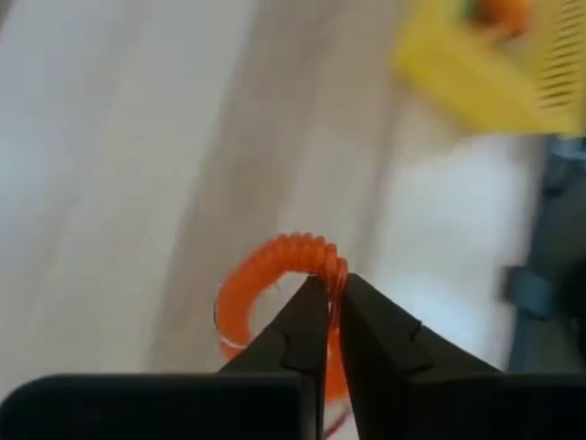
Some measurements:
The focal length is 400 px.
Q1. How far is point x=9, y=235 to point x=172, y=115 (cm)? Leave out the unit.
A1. 8.0

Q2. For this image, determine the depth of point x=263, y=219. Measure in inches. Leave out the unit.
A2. 7.6

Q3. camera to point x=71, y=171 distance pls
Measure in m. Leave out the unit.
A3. 0.159

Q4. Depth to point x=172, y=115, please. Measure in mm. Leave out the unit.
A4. 177

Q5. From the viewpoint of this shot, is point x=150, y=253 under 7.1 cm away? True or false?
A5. False

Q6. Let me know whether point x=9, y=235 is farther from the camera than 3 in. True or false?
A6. True

